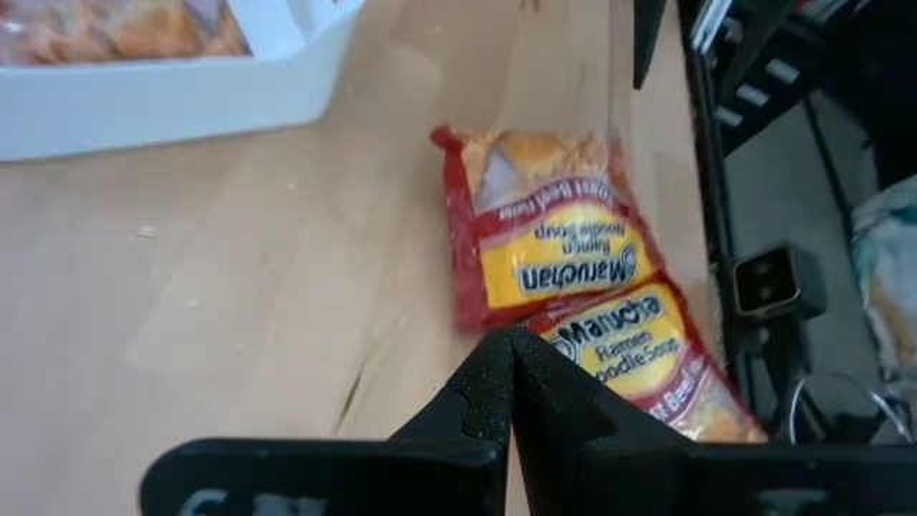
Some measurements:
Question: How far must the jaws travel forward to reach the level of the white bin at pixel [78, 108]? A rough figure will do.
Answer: 12 centimetres from the fingertips.

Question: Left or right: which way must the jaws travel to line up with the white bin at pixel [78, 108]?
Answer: Left, that's it.

